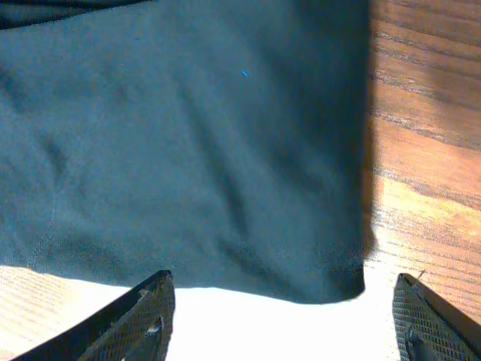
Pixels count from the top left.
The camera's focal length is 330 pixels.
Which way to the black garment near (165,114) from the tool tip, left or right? Should be left.
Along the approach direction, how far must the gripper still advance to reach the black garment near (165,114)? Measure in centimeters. 9.5 cm forward.
